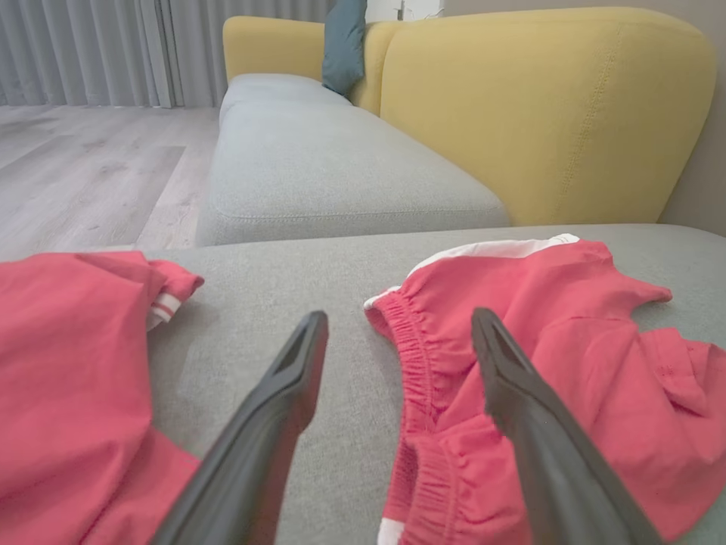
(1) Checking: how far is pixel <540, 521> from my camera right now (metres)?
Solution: About 0.057 metres
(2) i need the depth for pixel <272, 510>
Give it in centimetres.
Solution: About 6.6 centimetres
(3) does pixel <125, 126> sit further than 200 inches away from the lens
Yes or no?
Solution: No
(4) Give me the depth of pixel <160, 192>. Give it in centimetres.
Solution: About 154.4 centimetres
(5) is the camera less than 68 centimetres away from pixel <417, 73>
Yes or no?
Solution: No
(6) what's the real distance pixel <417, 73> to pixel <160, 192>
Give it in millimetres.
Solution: About 1087 millimetres
